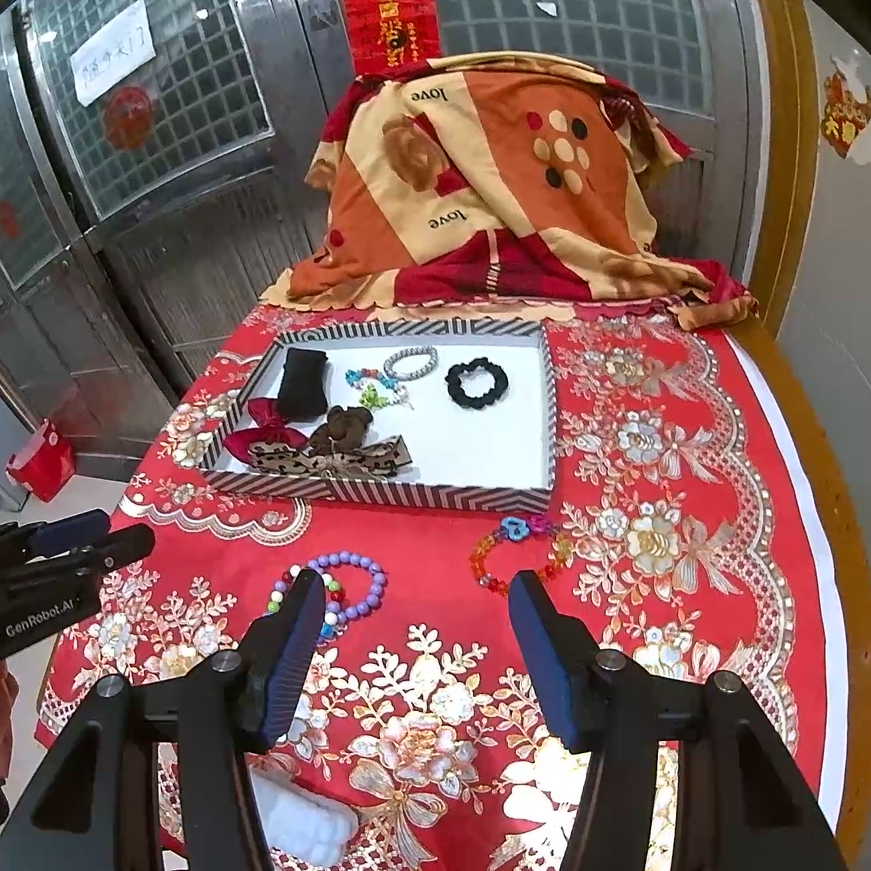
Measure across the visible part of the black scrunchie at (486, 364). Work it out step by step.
Actual span: about 6.4 cm
Edges: (448, 393), (506, 375)
Span in pixels = sqrt((506 - 448)^2 + (393 - 375)^2) = 61 px
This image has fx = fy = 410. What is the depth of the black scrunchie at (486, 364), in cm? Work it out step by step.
Distance = focal length * actual span / span in pixels = 410 * 6.4 / 61 = 43.0 cm
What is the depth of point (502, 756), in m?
0.217
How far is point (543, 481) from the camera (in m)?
0.335
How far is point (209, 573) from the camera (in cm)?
33.9
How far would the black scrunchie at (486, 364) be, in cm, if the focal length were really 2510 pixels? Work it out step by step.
Distance = focal length * actual span / span in pixels = 2510 * 6.4 / 61 = 263.3 cm
